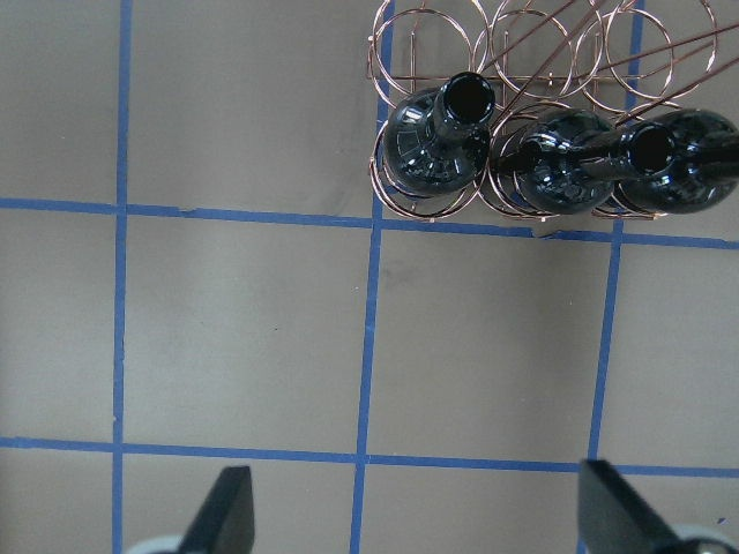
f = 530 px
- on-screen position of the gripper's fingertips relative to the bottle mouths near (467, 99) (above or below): Below.
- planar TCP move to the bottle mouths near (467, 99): Right: 0.035 m and up: 0.137 m.
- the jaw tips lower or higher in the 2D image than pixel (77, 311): Lower.
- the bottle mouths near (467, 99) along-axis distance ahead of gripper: 0.118 m.
